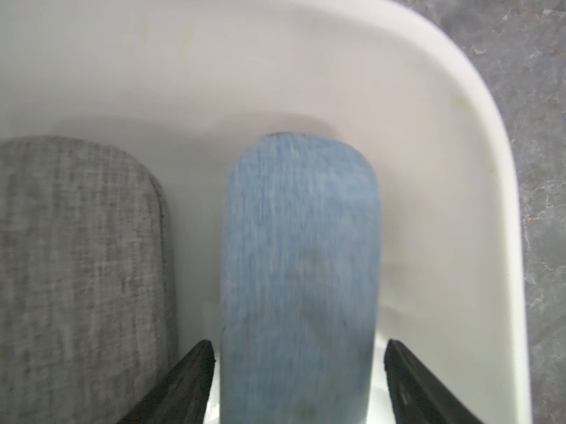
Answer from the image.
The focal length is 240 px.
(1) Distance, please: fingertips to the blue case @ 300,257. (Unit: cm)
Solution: 4.4 centimetres
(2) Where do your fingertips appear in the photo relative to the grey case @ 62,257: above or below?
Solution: Below
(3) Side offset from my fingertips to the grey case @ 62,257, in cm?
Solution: Left 6.6 centimetres
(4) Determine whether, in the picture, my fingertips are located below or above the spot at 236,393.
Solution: Above
